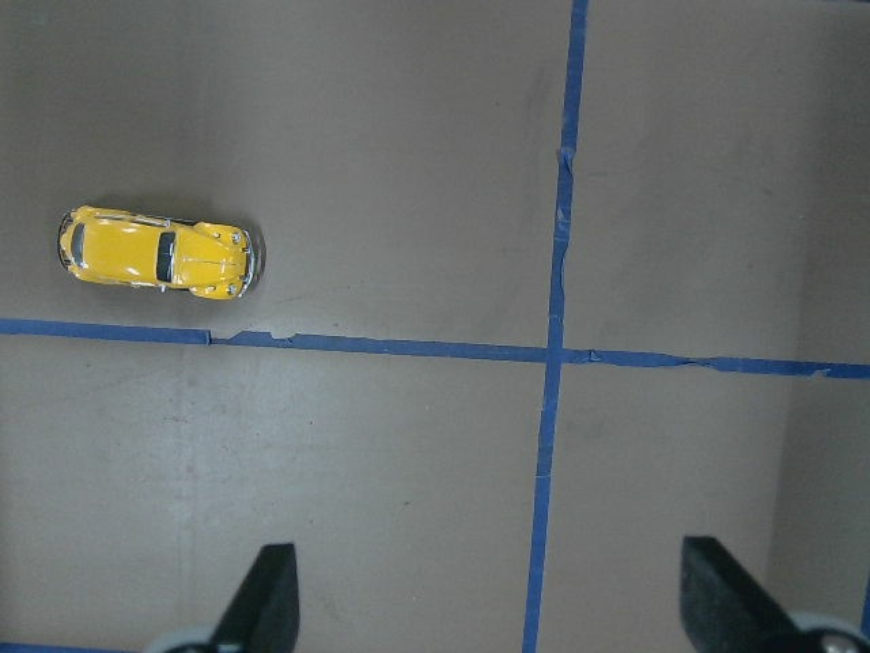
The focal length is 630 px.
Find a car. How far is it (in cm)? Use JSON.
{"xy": [106, 245], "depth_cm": 38.0}
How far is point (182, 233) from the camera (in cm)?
38.6
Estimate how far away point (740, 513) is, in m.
0.437
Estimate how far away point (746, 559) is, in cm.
44.1
